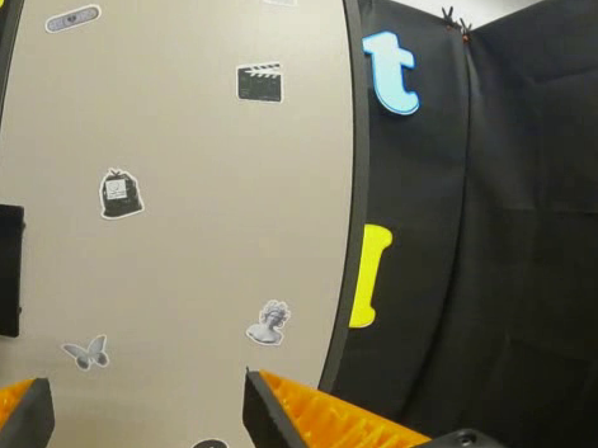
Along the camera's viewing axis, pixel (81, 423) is 328 mm out.
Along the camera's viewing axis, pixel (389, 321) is 1057 mm out.
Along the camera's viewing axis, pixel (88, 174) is 324 mm out.
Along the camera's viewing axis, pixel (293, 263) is 369 mm out.
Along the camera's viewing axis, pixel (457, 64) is 1083 mm out.
